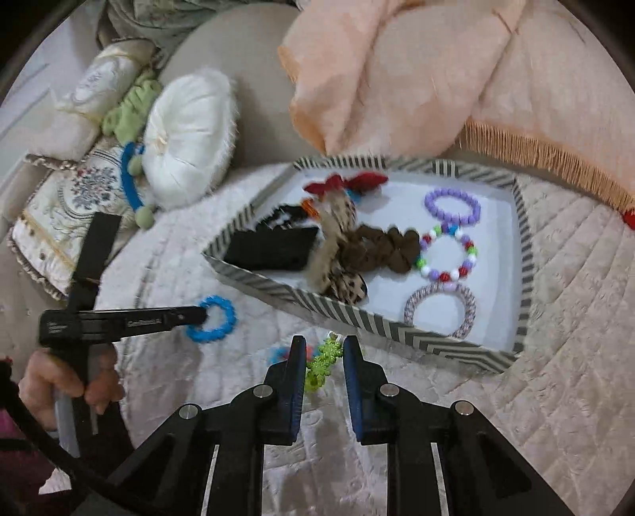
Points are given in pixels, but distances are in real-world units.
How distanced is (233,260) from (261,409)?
0.214 metres

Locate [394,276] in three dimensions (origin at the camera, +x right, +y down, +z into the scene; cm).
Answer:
(6.7, -0.4, 21.2)

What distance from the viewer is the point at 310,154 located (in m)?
0.491

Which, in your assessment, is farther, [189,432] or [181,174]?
[181,174]

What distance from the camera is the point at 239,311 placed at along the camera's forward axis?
0.805 ft

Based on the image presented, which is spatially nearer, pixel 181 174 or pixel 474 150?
pixel 474 150

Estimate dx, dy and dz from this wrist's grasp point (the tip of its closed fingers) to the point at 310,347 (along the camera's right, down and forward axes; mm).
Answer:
(-9, 17, 67)

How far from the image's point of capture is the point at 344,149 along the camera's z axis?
40.4cm

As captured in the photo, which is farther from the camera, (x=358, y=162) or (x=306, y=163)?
(x=306, y=163)

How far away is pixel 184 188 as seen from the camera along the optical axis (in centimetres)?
47.6

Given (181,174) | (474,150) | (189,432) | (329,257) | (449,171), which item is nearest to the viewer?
(189,432)

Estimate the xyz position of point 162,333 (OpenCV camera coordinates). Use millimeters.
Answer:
(-195, 64, 256)

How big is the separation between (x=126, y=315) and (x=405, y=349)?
0.207 meters

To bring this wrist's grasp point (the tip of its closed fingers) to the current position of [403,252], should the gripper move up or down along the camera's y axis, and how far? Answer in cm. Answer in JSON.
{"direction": "up", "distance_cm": 6.2}

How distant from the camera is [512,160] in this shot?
9.60 inches

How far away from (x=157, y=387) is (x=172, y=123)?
22.23 inches

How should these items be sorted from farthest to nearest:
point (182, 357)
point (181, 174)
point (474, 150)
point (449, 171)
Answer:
1. point (181, 174)
2. point (474, 150)
3. point (449, 171)
4. point (182, 357)

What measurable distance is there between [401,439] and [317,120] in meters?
0.468

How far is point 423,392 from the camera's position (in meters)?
0.146

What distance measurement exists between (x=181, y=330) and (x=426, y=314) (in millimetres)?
257

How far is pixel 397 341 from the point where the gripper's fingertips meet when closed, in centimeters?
7.3

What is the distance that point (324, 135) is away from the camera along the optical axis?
0.410m

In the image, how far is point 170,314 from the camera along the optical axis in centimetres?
17.6

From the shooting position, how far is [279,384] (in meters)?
0.084

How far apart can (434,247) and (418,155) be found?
210mm

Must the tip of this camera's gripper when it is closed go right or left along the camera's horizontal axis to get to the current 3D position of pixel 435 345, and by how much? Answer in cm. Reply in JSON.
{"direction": "right", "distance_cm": 7.5}

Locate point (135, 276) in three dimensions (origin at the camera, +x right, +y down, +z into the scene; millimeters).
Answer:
(-363, -10, 386)
